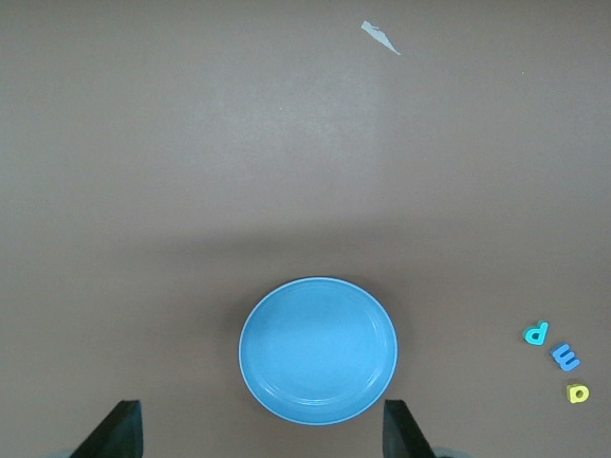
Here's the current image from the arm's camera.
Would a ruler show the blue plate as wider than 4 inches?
Yes.
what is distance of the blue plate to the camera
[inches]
20.8
